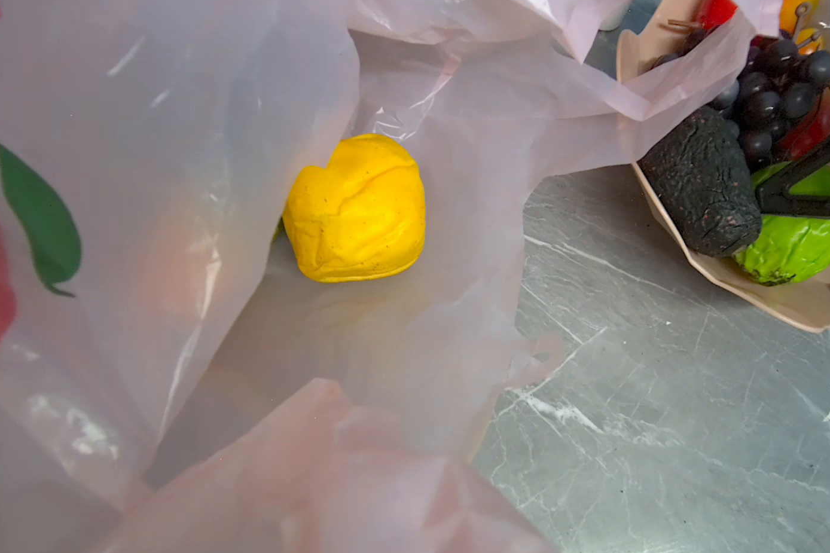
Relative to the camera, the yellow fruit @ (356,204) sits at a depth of 198 mm.
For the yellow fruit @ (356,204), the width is 72 mm.
